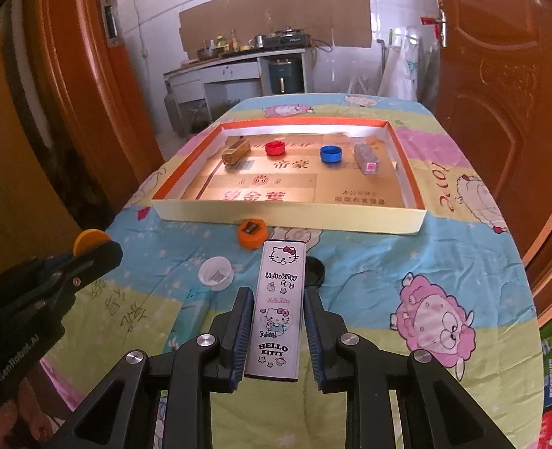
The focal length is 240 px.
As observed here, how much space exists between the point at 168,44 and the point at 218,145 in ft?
8.294

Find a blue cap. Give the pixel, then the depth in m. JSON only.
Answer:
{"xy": [331, 154], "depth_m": 0.300}

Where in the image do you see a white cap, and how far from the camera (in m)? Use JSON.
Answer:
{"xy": [215, 273], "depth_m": 0.200}

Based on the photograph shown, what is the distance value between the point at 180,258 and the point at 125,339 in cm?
10.1

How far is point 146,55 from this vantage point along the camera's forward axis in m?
1.937

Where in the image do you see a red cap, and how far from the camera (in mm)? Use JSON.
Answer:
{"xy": [276, 148], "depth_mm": 338}

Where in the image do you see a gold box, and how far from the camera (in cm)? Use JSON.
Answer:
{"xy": [237, 150], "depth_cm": 34.1}

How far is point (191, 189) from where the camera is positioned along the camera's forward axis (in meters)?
0.319

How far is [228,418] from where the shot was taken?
12.1 centimetres

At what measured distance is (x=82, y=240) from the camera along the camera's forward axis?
0.368 ft

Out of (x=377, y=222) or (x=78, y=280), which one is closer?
(x=78, y=280)

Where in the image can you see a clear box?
(366,158)

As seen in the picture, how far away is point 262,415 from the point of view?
12.1 centimetres

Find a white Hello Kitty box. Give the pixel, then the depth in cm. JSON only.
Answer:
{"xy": [281, 269], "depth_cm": 12.8}

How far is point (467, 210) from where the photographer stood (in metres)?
0.223

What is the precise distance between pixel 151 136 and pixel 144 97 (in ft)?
9.130

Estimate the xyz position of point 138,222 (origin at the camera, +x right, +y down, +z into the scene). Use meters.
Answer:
(-0.185, -0.004, 0.285)

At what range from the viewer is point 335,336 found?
0.080 meters

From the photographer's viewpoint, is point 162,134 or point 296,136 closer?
point 296,136

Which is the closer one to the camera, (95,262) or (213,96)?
(95,262)

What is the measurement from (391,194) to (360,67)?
2024 mm

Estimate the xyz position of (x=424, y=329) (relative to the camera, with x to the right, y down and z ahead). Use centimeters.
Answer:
(11.2, 7.9, 14.3)

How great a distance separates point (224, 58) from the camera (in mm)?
1466
